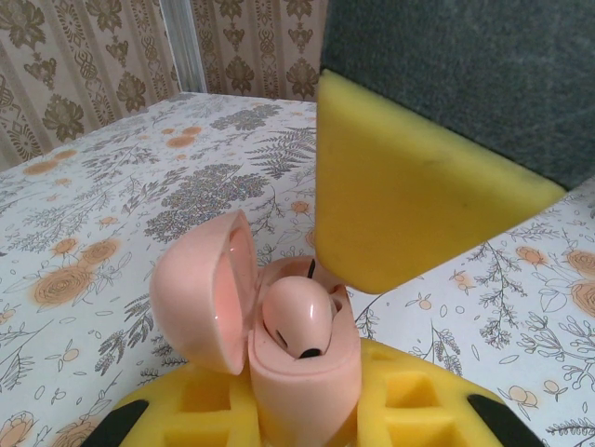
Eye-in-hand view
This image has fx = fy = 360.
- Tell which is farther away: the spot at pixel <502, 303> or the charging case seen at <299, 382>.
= spot at pixel <502, 303>
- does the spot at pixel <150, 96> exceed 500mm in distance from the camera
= yes
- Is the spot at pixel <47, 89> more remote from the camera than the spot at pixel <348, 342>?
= yes
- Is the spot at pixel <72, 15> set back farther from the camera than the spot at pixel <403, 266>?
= yes
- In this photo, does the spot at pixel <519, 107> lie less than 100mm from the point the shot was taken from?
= yes
